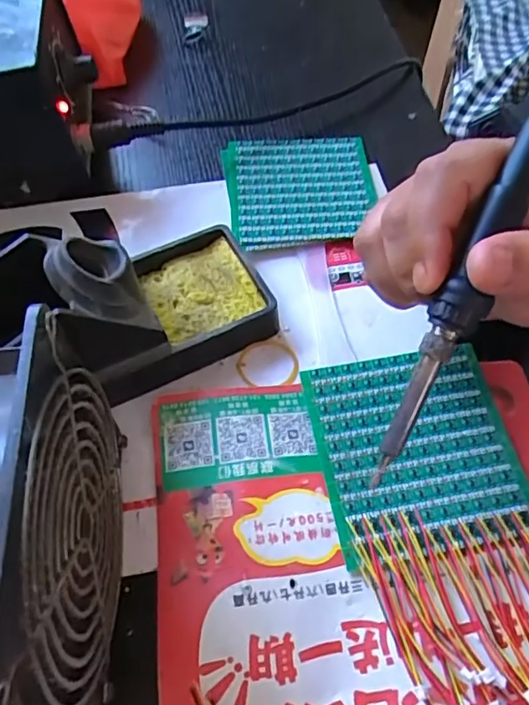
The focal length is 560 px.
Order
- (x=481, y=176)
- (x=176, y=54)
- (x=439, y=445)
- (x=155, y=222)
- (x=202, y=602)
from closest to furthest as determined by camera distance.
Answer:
(x=481, y=176) < (x=202, y=602) < (x=439, y=445) < (x=155, y=222) < (x=176, y=54)

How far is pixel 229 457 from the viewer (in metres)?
0.276

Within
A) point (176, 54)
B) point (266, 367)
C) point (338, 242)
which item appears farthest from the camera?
point (176, 54)

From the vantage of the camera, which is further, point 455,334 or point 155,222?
point 155,222

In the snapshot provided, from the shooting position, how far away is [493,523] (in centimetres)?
25.6

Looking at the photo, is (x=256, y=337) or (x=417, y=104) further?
(x=417, y=104)

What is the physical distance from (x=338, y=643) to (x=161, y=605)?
0.076m

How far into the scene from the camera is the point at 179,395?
293mm

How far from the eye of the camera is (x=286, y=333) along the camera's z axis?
32.1 centimetres

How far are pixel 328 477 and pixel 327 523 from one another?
2.1 cm

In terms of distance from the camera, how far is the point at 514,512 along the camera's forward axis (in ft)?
0.848

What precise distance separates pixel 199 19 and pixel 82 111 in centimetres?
18.0

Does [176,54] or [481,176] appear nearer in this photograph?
[481,176]

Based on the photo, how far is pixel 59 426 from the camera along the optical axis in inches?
7.25

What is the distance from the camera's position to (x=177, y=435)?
0.283 m

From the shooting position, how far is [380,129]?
409 millimetres

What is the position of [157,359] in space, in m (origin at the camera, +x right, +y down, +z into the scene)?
(-0.054, 0.003, 0.285)

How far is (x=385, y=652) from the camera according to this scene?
0.231m

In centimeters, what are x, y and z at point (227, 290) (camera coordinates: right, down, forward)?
(-2.1, -3.5, 31.6)

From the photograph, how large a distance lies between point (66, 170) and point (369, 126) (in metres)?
0.218

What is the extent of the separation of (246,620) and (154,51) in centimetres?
44.4

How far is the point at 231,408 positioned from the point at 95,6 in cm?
34.6

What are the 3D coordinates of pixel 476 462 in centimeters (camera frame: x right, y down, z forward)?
(10.3, 5.4, 27.1)
